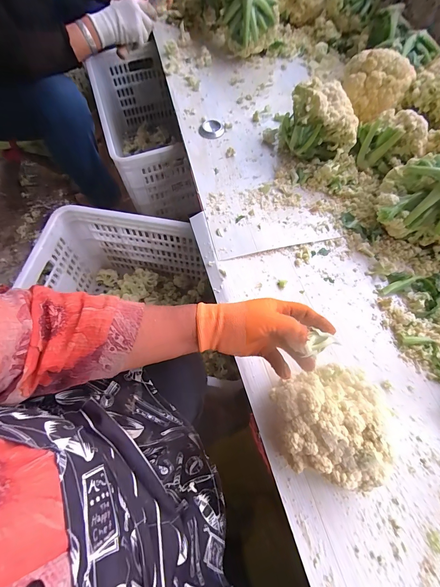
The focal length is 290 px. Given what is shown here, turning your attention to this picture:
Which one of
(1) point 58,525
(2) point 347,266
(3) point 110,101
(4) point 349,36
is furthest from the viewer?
(3) point 110,101

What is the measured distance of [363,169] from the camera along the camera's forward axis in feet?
2.128

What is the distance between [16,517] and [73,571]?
2.14 inches

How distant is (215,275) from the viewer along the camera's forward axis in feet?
1.840

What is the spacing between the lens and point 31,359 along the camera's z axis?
0.286 m

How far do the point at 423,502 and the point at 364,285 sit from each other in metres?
0.346

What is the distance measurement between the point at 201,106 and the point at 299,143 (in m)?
0.305

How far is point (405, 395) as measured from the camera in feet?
1.549

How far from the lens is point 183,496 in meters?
0.450

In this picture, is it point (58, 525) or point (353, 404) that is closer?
point (58, 525)

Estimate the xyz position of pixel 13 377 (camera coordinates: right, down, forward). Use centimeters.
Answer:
(-19.6, 8.0, 27.7)

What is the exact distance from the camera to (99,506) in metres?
0.225

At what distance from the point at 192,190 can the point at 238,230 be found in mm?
425

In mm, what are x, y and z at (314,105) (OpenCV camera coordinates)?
(184, -364, 565)

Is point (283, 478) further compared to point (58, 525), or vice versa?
point (283, 478)

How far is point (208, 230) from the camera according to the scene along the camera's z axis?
60.2cm

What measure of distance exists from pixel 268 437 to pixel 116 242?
612mm

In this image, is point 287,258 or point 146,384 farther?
point 287,258

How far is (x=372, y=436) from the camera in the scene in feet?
1.176

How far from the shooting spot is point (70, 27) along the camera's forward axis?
615 mm

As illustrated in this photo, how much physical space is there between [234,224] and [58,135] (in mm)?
547

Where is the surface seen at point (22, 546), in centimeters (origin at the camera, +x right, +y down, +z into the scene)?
(-11.8, 15.1, 17.4)

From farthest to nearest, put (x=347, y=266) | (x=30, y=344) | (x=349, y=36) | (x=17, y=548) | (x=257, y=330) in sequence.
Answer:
(x=349, y=36) > (x=347, y=266) > (x=257, y=330) > (x=30, y=344) > (x=17, y=548)
